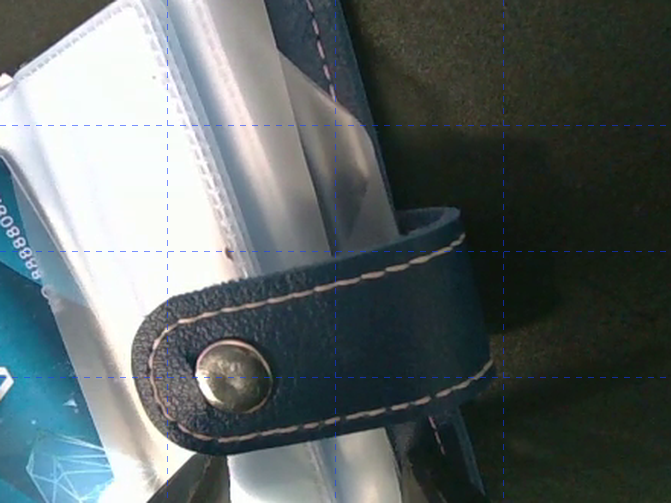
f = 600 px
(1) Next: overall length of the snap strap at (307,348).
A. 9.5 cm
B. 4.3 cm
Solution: B
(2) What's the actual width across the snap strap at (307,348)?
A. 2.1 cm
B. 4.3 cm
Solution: A
